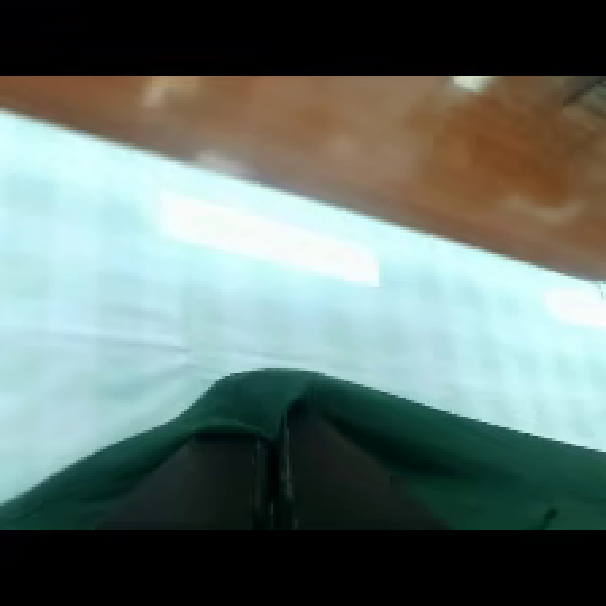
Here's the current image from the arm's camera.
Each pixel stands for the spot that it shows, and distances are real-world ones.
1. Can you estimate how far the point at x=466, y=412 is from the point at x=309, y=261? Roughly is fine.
24cm.
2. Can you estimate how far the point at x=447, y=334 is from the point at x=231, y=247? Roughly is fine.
28cm.
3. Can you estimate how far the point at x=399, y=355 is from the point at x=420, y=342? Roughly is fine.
4cm.
